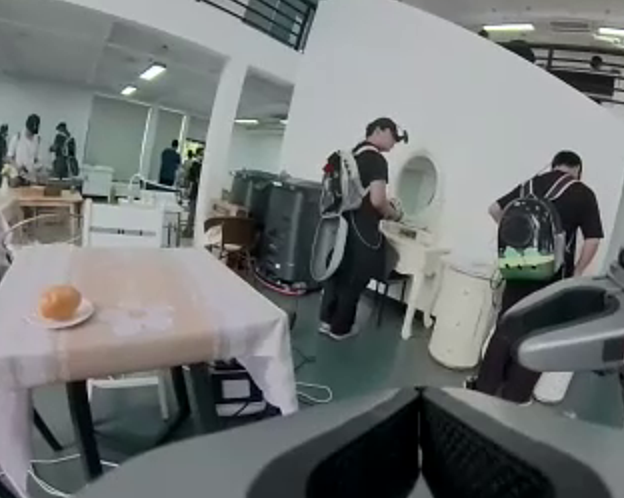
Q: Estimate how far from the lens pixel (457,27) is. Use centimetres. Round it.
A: 232cm
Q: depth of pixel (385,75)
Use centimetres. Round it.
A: 297cm
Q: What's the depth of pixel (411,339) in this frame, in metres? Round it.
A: 2.34m
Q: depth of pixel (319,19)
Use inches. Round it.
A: 150in
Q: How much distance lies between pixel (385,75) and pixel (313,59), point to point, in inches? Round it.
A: 54in
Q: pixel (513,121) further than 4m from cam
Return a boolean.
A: false
